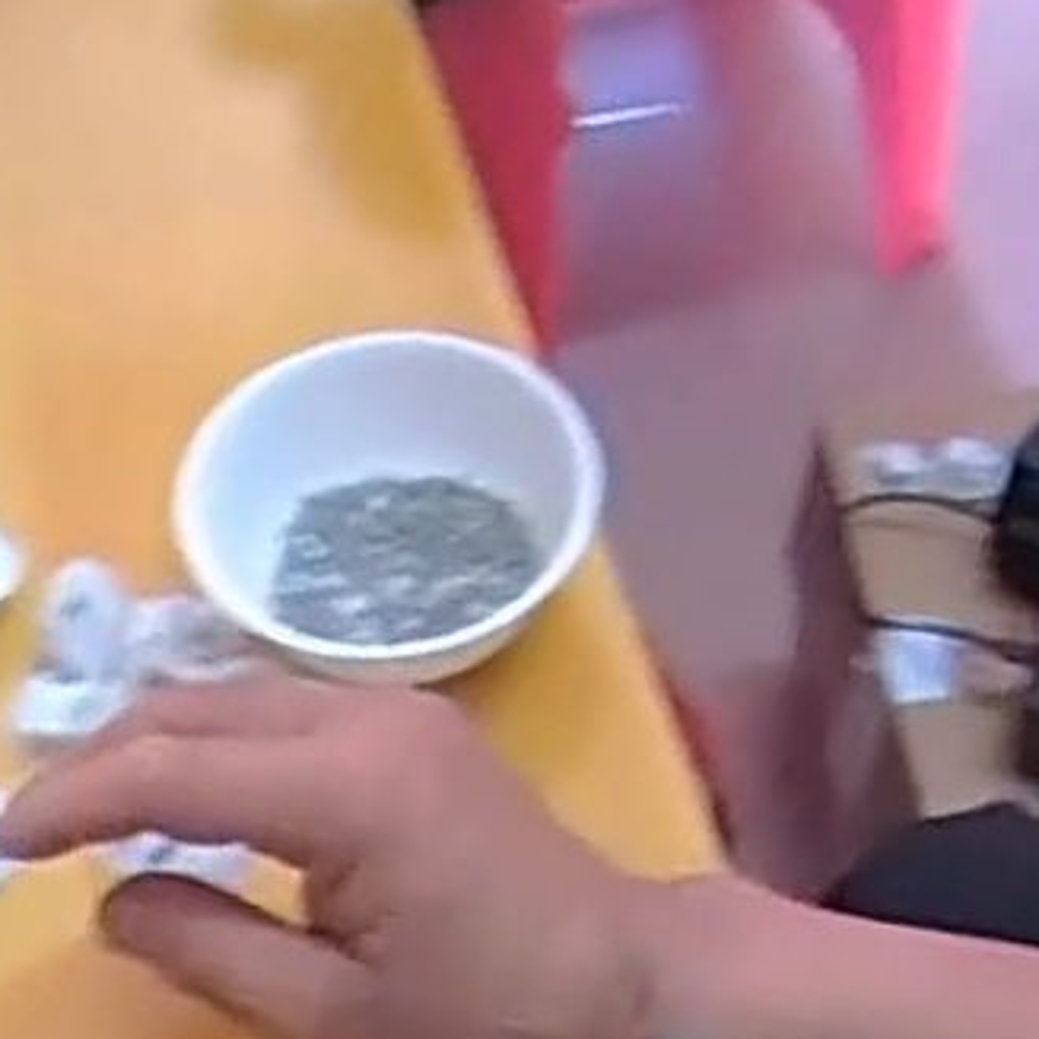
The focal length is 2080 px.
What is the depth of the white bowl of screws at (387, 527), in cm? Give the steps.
Opposite edges: (169, 502), (604, 500)
Actual size ≈ 12.5 cm
Size in the image = sqrt((604 - 169)^2 + (502 - 500)^2) = 435 px
Distance = focal length * actual size / size in the image = 2080 * 12.5 / 435 = 59.8 cm
